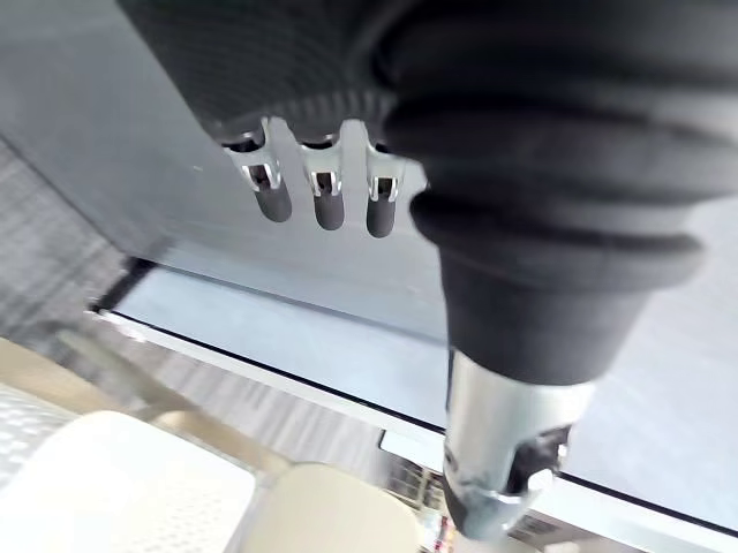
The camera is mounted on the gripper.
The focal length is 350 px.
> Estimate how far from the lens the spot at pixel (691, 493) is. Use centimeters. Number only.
34.7
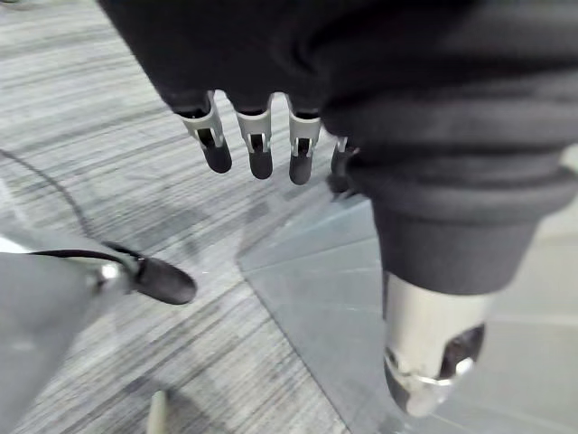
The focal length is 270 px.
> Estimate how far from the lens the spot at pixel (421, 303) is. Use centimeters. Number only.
7.3
